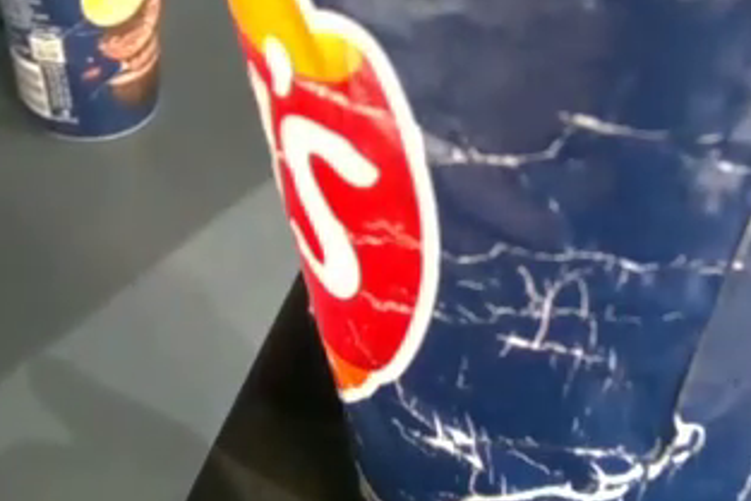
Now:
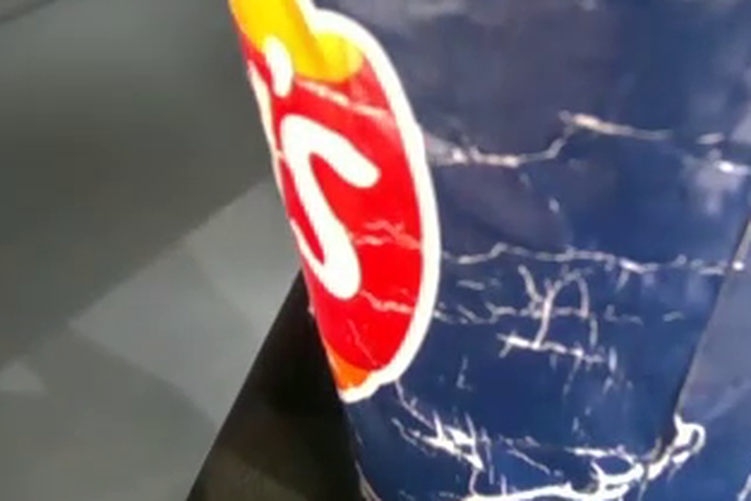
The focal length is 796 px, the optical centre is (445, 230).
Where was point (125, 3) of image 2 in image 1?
hidden
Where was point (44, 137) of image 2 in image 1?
[27, 171]
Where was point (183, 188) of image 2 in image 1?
[164, 210]
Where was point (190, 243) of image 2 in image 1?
[173, 262]
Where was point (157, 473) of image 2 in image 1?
[148, 483]
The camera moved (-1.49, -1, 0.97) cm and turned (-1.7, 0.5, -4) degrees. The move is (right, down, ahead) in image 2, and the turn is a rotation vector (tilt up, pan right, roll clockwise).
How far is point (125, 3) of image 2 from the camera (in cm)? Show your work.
In image 1: hidden, so can't triangulate
Depth by eye ≈ 41.6 cm
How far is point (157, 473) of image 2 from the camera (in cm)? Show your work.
In image 1: (148, 483)
Lens distortion: small
With the camera's turn undone = (148, 483) rotated by (1.7, -0.5, 4) degrees = (127, 437)
Shift in y = 437 − 473 = -36 px
Pixels from centre = 437 − 230 = 207 px
Depth = (focal length × move down − pixels from centre × move ahead) ÷ shift = (796 × (-1) − 207 × 0.97) ÷ (-36) = (-796 − 200.79) ÷ (-36) = -996.79 ÷ (-36) = 27.7 cm
